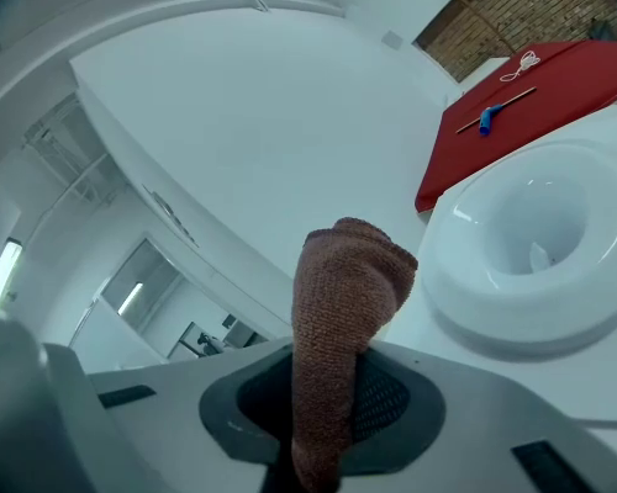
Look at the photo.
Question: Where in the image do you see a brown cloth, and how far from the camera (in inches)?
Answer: x=344, y=296, 2.8 inches

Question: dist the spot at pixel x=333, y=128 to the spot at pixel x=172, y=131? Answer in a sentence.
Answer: They're about 15.8 inches apart.

